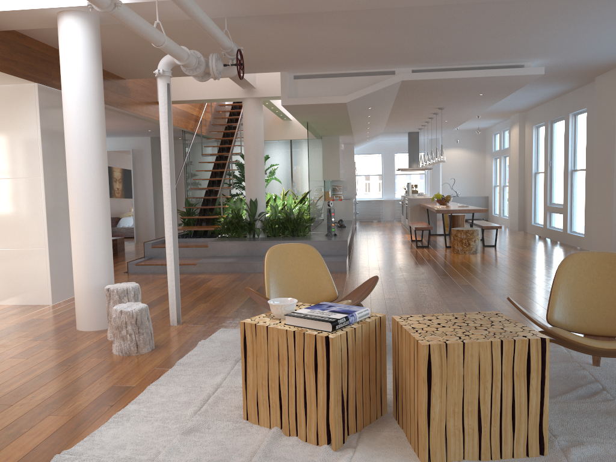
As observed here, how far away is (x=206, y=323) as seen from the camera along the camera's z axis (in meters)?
4.66

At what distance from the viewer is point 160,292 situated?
612cm

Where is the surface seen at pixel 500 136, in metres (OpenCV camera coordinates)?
(5.16, -2.54, 14.31)

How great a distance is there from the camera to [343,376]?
7.84 ft

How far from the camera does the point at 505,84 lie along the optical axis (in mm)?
7509

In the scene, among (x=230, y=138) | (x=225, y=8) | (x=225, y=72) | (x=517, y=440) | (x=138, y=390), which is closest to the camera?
(x=517, y=440)

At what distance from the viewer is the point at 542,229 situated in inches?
434

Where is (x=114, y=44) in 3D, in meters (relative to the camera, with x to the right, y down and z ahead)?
(-2.03, -1.96, 5.61)

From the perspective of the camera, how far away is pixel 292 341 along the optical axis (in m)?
2.44

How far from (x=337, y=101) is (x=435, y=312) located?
11.3 ft

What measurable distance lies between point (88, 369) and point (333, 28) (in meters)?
3.78

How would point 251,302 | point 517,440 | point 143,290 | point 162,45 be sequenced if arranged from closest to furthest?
point 517,440, point 162,45, point 251,302, point 143,290

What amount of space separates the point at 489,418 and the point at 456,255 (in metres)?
6.57

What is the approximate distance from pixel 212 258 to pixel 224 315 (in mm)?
2883

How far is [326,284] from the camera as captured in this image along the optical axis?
3968 millimetres

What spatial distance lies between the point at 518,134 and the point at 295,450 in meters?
11.4

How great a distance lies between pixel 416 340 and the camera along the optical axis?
88.6 inches

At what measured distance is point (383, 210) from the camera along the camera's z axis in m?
17.0

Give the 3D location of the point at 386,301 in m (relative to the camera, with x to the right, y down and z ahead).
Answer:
(0.79, 0.71, 5.34)

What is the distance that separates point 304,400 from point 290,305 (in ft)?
1.51

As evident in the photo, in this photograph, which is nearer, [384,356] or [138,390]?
[384,356]

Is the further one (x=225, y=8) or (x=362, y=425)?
(x=225, y=8)

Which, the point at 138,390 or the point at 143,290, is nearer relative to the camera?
the point at 138,390
